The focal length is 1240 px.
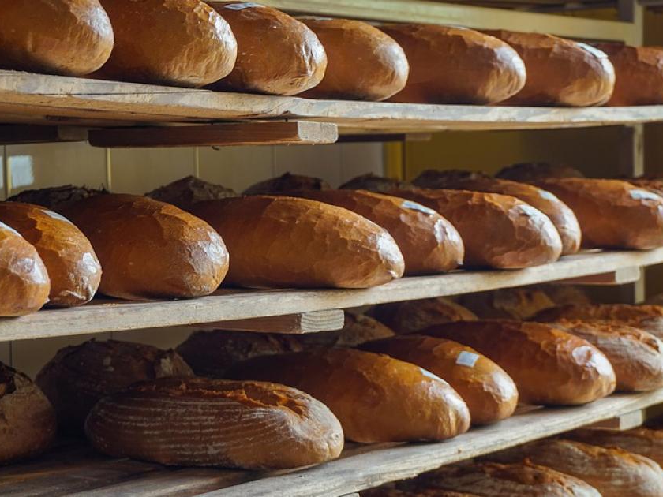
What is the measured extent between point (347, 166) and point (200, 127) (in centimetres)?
158

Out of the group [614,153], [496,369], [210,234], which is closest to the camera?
[210,234]

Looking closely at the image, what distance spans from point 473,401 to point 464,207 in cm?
47

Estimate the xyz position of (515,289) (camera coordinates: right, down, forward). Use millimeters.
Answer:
(601, 133, 4097)

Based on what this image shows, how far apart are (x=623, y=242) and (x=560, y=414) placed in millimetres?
567

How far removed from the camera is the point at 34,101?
6.41ft

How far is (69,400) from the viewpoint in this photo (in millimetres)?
2713

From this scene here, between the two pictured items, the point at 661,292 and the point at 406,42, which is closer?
the point at 406,42

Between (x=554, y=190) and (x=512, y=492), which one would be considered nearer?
(x=512, y=492)

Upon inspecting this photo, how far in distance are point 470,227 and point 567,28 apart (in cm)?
120

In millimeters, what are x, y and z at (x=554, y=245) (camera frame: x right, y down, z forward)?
(534, -7, 2997)

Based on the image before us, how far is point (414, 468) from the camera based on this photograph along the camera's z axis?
8.58ft

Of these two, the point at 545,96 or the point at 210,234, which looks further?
the point at 545,96

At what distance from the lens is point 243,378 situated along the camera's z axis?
2838mm

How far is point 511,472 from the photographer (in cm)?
307

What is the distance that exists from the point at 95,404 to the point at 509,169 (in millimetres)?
1920

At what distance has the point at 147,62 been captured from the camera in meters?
2.12

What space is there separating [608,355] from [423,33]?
1.00 meters

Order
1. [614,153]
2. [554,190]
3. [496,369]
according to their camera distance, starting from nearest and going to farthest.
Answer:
[496,369] < [554,190] < [614,153]

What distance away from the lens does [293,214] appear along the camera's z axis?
2562mm

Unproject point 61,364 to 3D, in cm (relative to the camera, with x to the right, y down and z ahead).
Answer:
(-61, 26, 278)

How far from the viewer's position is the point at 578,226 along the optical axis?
323 cm

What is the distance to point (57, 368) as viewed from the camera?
2.77 meters
